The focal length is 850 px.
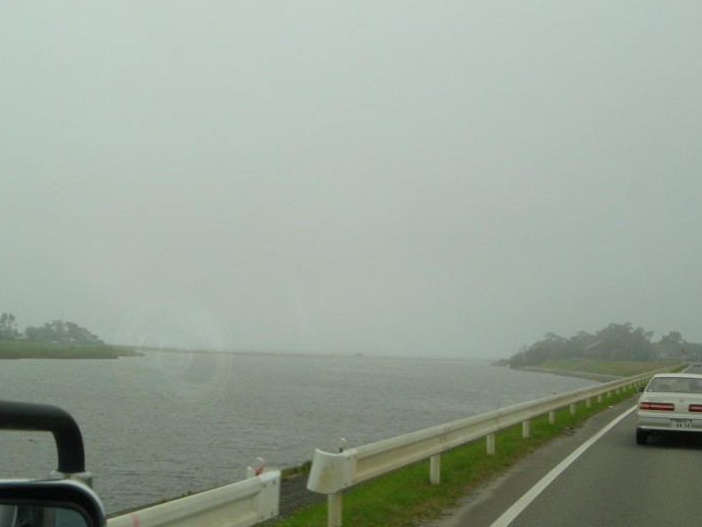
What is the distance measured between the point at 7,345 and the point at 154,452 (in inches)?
234

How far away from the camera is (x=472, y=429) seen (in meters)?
13.3

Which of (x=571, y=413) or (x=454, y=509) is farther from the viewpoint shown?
(x=571, y=413)

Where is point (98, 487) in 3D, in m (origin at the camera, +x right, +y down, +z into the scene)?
(-5.38, 4.76, 17.79)

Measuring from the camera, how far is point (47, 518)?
6.50 feet

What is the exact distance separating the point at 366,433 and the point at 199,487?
12053mm

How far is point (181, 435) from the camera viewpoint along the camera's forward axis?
28652mm

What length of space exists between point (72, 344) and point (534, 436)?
1303 cm

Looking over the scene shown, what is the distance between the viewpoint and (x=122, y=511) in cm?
1392

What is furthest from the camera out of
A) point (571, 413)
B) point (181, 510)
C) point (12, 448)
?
point (571, 413)

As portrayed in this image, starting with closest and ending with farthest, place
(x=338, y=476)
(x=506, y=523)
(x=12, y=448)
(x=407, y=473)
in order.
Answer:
(x=338, y=476) < (x=506, y=523) < (x=407, y=473) < (x=12, y=448)

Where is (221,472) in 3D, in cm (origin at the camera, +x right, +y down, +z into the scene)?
(-315, 507, 2042)

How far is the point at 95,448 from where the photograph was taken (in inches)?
930

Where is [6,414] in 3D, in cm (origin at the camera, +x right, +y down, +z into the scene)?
(-75, 33, 183)

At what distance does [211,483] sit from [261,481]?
494 inches

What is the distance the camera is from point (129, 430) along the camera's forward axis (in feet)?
96.4

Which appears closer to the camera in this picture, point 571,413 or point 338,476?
point 338,476

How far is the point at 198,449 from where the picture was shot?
24815mm

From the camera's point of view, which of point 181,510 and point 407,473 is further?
point 407,473

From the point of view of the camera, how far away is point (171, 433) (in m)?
29.1

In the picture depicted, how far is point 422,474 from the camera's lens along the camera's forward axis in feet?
41.9

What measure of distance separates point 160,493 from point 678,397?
10575 millimetres

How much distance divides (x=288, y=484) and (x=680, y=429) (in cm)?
781
